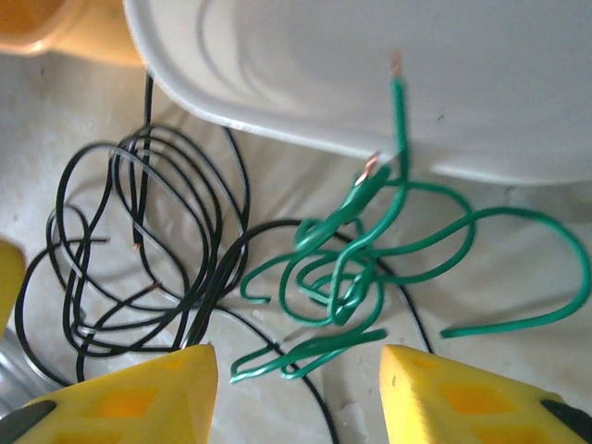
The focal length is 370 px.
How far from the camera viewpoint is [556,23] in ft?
0.38

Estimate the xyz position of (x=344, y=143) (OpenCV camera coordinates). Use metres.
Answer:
(0.012, -0.020, 0.088)

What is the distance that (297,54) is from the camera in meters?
0.15

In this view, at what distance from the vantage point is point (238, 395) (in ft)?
0.62

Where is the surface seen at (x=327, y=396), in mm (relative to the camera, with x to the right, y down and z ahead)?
(15, 79, 167)

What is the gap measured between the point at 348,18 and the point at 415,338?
13.2cm

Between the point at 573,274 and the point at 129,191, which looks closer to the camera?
the point at 573,274

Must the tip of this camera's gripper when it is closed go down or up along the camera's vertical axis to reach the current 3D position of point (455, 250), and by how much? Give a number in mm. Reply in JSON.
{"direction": "up", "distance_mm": 26}

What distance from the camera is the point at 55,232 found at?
241 millimetres

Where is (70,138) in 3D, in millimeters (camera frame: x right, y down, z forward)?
(-142, -55, 227)

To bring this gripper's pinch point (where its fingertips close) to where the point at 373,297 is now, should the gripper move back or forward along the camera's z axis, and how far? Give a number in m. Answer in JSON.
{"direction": "forward", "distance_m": 0.060}

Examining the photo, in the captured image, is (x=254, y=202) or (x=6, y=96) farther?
(x=6, y=96)

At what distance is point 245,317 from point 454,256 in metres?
0.10

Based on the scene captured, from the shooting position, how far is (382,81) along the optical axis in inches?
5.56

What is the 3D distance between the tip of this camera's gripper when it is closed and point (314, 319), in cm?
7.3

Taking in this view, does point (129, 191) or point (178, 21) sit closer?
point (178, 21)

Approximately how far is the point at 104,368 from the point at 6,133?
0.18m

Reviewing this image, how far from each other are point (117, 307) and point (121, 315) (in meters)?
0.02

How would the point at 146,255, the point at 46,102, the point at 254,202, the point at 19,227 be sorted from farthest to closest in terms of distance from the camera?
the point at 19,227 → the point at 46,102 → the point at 146,255 → the point at 254,202

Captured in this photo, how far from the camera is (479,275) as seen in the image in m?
0.14

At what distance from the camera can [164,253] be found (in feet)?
0.66

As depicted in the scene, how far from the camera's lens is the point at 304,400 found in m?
0.17

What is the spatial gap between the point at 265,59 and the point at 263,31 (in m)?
0.01

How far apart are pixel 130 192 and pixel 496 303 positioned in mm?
188

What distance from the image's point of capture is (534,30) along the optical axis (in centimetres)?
11.8

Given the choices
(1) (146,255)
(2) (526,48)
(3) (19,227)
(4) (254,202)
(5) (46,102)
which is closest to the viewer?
(2) (526,48)

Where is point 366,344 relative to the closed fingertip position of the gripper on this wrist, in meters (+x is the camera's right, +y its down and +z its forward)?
(0.030, 0.016, 0.064)
